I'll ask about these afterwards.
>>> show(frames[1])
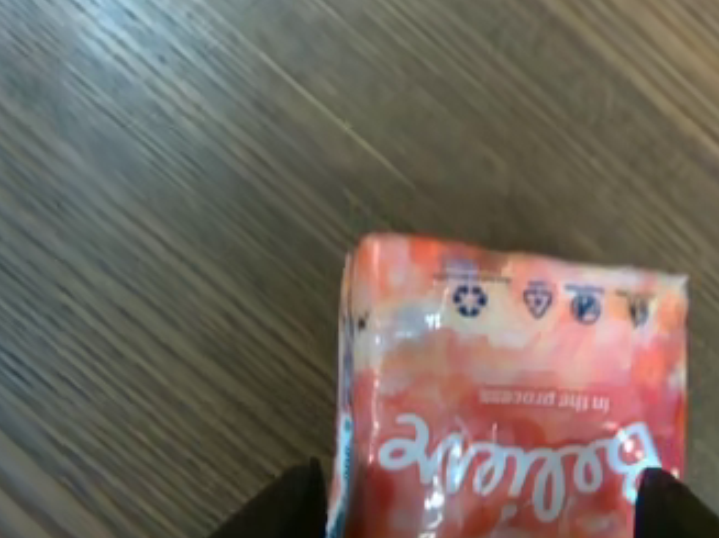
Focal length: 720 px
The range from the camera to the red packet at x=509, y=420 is 0.09 m.
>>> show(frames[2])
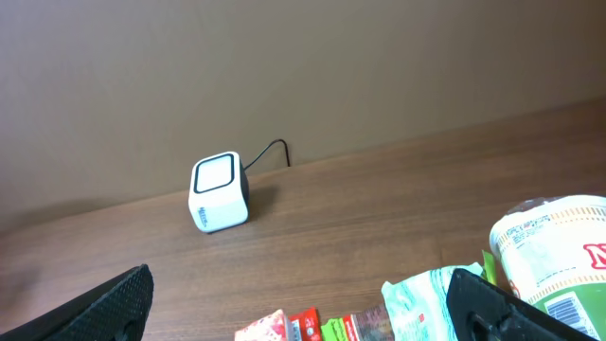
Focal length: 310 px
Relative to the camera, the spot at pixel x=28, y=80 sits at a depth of 0.62 m.
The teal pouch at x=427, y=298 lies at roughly 0.22 m from the camera.
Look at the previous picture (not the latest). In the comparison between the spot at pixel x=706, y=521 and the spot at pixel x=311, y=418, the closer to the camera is the spot at pixel x=706, y=521.
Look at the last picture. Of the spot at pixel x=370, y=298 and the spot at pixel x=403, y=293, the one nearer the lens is the spot at pixel x=403, y=293.
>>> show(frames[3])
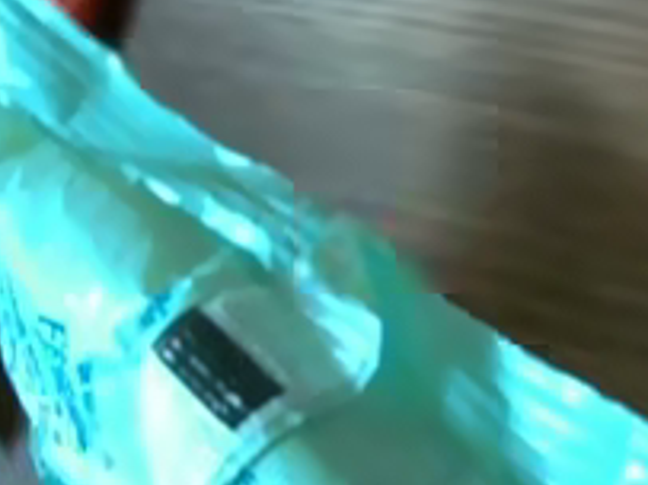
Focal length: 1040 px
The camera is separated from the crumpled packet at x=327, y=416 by 0.08 m.
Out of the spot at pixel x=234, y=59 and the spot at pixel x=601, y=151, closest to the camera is the spot at pixel x=601, y=151.
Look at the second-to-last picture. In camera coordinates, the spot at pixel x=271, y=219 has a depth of 0.49 m.
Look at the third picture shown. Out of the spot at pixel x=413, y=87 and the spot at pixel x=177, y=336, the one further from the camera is the spot at pixel x=413, y=87.
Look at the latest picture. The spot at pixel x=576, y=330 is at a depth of 0.14 m.
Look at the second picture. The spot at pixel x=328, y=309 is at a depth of 0.31 m.
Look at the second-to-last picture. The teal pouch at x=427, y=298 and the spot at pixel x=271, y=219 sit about 0.30 m from each other.
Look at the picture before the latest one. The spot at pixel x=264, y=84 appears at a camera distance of 0.58 m.
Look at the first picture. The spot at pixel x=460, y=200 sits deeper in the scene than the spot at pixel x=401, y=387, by 0.04 m.
